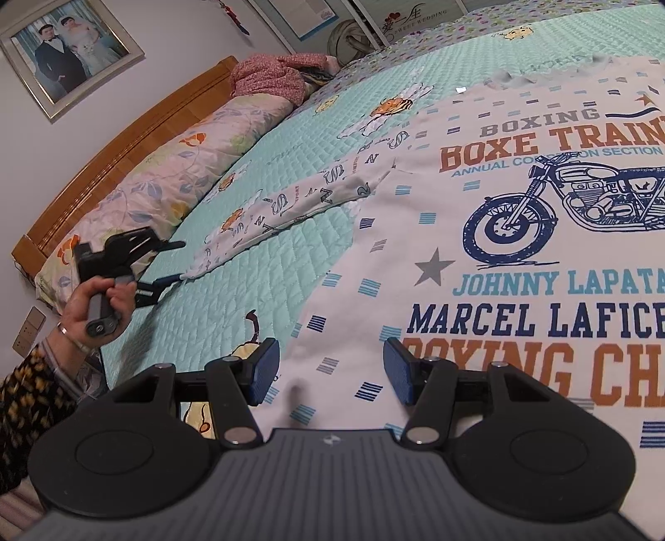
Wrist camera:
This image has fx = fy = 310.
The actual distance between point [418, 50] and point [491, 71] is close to 590 mm.
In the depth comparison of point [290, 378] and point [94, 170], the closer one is point [290, 378].
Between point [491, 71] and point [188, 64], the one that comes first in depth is point [491, 71].
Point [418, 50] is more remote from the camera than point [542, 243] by 639 mm.
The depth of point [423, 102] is 381 mm.
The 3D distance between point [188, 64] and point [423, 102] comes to 1970 mm.
